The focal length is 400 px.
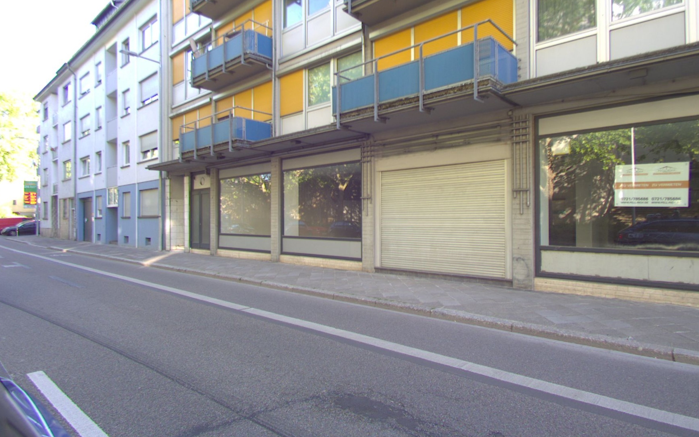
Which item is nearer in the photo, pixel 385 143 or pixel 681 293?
pixel 681 293

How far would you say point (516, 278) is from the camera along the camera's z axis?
26.4 ft

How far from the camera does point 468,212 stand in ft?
28.8

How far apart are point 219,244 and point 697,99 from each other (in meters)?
14.5

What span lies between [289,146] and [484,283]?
687 cm

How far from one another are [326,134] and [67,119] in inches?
1174

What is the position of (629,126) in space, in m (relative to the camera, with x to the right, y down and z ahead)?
(4.82, -1.54, 6.80)

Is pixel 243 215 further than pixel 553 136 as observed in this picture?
Yes

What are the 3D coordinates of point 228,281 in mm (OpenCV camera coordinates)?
(-3213, 1634, 10680)

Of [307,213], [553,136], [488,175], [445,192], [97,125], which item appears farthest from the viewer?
[97,125]

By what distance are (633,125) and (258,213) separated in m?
13.7

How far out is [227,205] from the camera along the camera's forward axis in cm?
1617

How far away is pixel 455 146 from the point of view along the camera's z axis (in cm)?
894

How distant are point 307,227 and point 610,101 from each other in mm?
14242

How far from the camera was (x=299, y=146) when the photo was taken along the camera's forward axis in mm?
12154

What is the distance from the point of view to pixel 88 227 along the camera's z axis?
28388 mm

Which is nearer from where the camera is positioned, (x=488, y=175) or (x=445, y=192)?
(x=488, y=175)

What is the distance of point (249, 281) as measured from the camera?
33.2 feet

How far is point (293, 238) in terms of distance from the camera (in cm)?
1268

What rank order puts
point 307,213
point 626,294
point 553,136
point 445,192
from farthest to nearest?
1. point 307,213
2. point 445,192
3. point 553,136
4. point 626,294

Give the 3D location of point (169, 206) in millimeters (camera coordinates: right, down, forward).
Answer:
(-8287, -549, 18538)

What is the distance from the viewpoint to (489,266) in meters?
8.44

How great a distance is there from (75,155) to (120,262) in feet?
57.7
